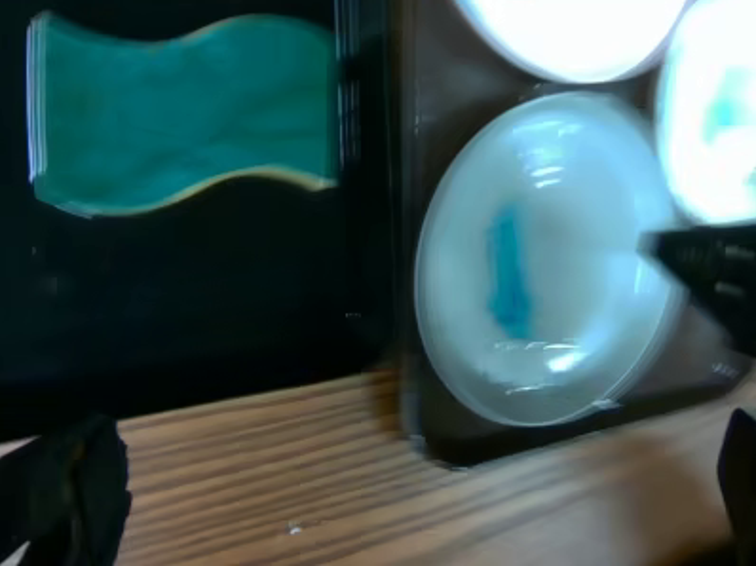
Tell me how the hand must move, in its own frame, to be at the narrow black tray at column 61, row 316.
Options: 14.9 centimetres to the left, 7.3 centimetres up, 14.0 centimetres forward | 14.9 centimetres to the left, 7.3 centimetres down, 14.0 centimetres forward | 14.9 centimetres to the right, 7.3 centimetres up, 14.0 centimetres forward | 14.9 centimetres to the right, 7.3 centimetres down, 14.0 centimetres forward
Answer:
14.9 centimetres to the left, 7.3 centimetres down, 14.0 centimetres forward
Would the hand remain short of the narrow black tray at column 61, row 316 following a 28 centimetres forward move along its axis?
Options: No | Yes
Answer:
No
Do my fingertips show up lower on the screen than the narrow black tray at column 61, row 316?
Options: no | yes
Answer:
yes
